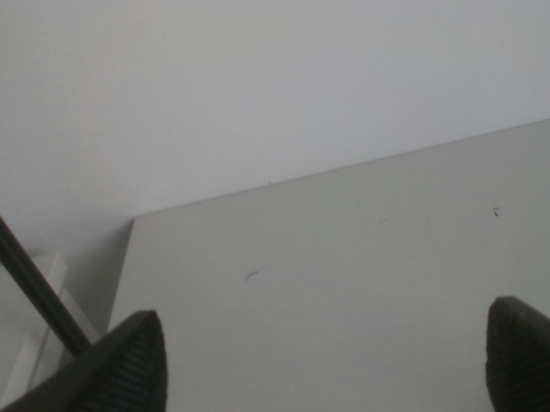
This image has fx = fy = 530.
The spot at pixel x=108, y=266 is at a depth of 0.724m.
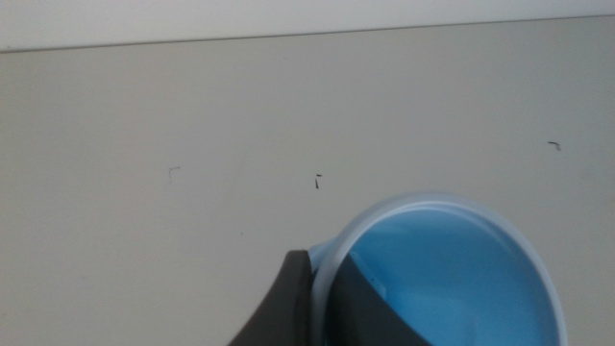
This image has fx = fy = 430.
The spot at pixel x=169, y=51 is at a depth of 0.375m.
